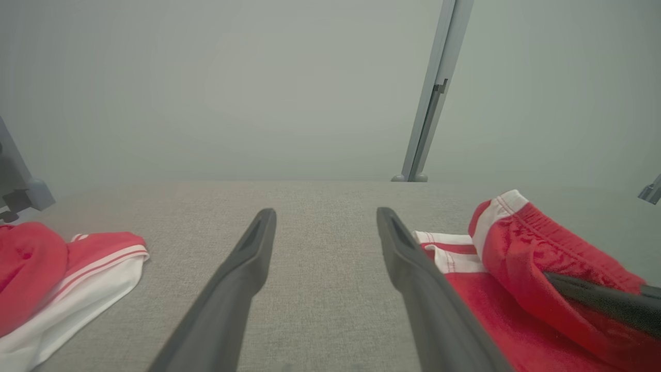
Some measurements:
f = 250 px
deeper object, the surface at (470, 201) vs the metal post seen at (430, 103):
the metal post seen at (430, 103)
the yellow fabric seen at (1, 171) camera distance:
not visible
